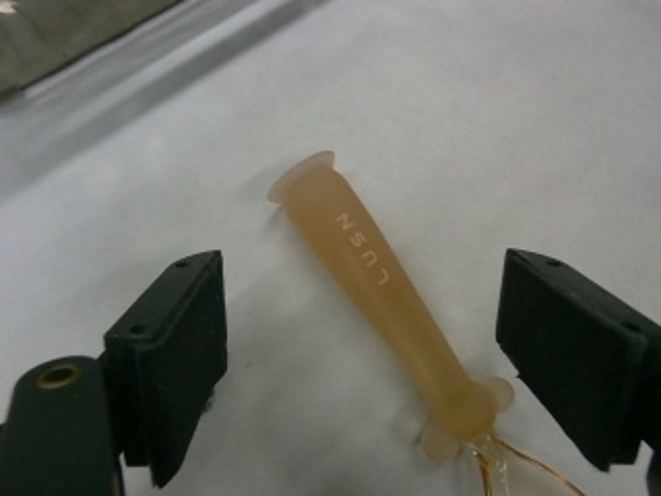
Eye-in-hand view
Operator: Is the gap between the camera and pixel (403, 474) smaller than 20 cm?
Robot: yes
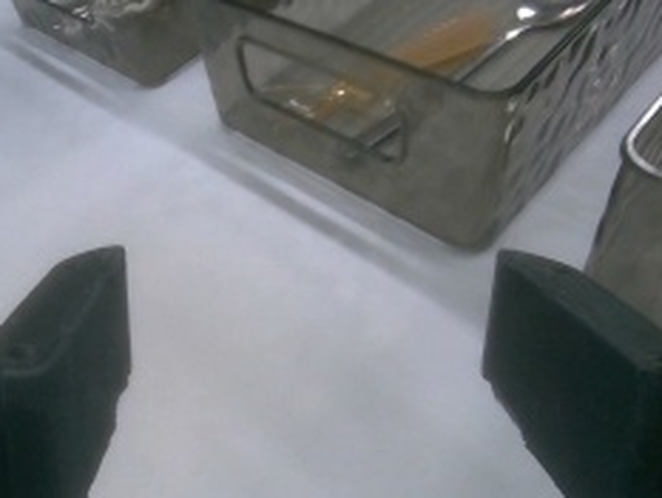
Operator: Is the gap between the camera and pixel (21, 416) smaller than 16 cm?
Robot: yes
